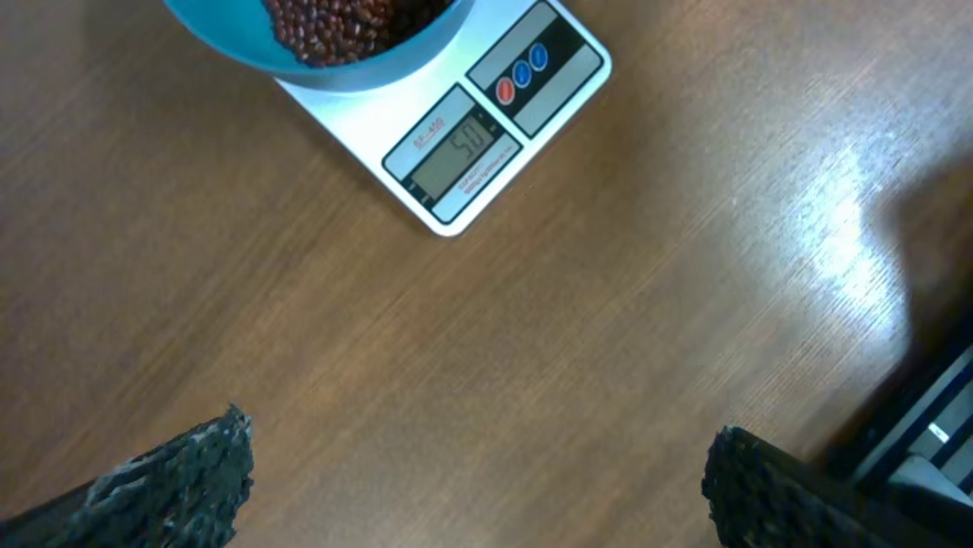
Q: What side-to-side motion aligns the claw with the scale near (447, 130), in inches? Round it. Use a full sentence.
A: The side-to-side move that centers the gripper on the scale near (447, 130) is 1 inch to the left.
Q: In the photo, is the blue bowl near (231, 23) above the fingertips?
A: Yes.
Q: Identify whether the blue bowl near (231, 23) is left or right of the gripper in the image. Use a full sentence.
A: To reach the blue bowl near (231, 23), the hand has to go left.
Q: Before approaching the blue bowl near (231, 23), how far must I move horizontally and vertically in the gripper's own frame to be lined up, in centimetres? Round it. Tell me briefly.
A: Move 13 centimetres left and 8 centimetres up.
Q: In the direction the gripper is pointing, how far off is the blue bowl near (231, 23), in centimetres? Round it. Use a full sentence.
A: The axial distance from the jaws to the blue bowl near (231, 23) is 21 centimetres.
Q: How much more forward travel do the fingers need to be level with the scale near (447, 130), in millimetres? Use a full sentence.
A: The fingertips would draw even with the scale near (447, 130) after a forward move of 233 millimetres.
